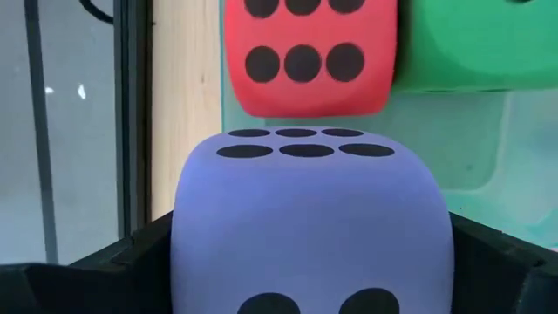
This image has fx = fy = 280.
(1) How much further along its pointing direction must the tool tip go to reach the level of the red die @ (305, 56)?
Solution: Something like 3.0 cm.
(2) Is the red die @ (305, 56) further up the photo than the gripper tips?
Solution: Yep.
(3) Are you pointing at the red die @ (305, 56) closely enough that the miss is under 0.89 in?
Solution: Nope.
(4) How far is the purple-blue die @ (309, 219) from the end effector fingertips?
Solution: 4.8 cm in a straight line.
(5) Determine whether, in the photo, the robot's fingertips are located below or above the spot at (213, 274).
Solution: The robot's fingertips appear above the spot at (213, 274) in the photo.
